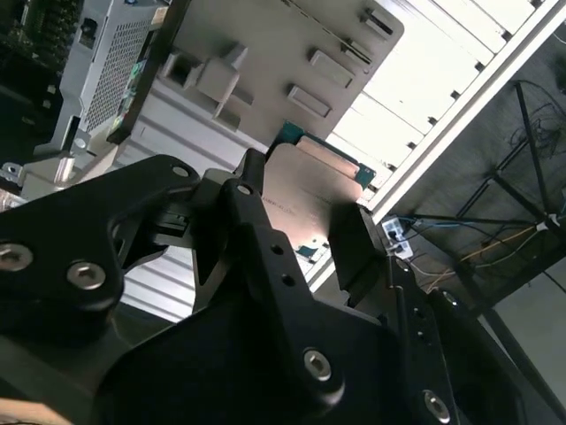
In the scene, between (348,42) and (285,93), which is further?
(285,93)

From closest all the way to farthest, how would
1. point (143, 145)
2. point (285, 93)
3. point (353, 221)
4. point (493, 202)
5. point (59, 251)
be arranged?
1. point (59, 251)
2. point (353, 221)
3. point (285, 93)
4. point (143, 145)
5. point (493, 202)

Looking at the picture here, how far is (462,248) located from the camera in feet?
5.19

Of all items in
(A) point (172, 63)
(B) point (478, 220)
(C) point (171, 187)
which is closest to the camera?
(C) point (171, 187)

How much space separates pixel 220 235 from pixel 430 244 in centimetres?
158.1

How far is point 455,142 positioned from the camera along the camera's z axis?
52.37 inches

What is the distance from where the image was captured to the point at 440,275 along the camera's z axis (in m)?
1.66

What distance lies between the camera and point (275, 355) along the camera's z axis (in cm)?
6.2

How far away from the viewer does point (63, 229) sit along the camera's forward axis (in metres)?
0.07

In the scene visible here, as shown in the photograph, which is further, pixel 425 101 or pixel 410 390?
pixel 425 101

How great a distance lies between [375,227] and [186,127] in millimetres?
377

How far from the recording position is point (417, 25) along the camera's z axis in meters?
0.40

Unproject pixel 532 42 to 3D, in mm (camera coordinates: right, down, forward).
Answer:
(293, -197, 405)

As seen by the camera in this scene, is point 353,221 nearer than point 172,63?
Yes

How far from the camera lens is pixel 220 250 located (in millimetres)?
103

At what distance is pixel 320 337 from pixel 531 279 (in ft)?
5.05

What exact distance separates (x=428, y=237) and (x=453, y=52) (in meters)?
1.25

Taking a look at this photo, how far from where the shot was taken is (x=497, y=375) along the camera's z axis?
9.0 centimetres

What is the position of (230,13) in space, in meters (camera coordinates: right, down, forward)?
(-0.057, -0.218, 0.385)

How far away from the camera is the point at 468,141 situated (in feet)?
4.35

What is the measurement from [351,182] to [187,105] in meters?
0.35

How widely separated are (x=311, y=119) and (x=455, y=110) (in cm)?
18.5

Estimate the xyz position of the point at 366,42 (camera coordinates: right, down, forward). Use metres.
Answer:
(0.097, -0.193, 0.399)
